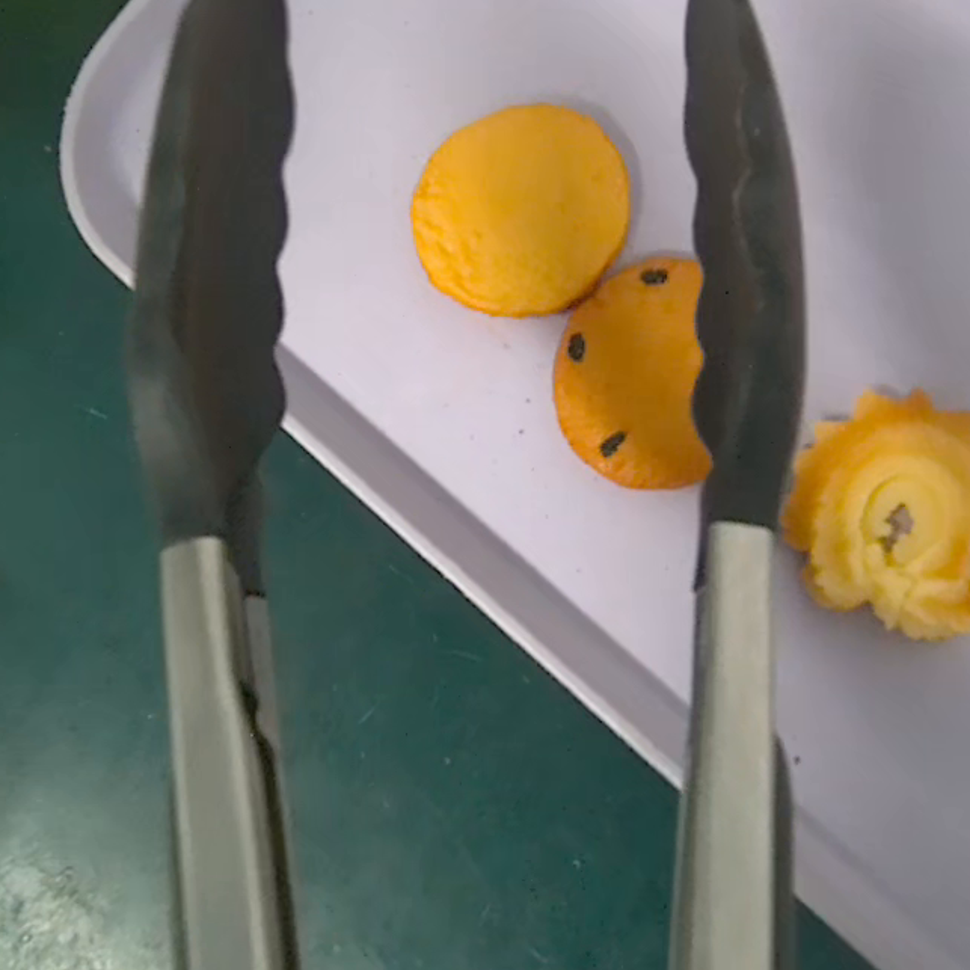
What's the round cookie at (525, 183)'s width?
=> About 4.3 cm.
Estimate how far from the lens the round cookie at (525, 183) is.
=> Its depth is about 20.4 cm.
